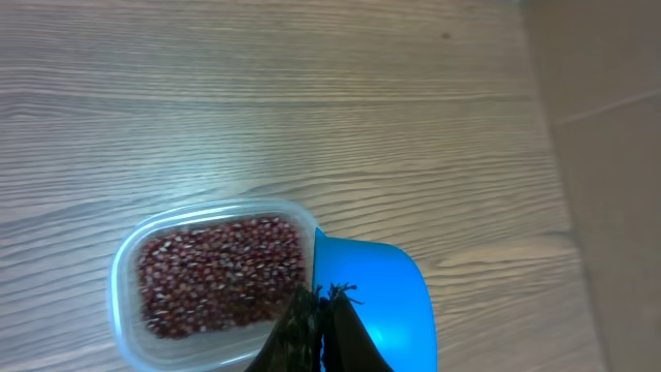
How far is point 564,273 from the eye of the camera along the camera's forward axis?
0.480 meters

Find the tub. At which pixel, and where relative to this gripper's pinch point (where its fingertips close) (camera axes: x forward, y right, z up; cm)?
(123,270), offset (13.9, -14.3, -2.6)

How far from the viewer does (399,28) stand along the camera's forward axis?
1.461 ft

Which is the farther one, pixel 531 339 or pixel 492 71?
pixel 492 71

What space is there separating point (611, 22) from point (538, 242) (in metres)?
0.303

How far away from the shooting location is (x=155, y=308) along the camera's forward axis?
26.1 centimetres

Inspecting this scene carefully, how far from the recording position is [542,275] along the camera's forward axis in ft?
1.523

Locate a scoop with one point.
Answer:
[382, 300]

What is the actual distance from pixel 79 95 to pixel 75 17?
0.253ft

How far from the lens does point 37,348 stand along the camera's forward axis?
26.2 centimetres

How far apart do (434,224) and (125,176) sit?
1.114 feet

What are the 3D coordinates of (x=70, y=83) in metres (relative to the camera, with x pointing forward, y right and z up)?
(0.300, -0.232, 0.091)

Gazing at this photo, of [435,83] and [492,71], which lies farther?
[492,71]

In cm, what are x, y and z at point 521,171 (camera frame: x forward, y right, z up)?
(48.2, 28.0, 1.9)

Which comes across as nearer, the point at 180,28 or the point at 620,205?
the point at 180,28

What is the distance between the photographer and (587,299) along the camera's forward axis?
48.7 centimetres

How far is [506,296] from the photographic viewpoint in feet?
1.429

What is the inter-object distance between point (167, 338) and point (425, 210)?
30.1 centimetres

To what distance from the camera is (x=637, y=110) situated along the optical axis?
41.5 cm
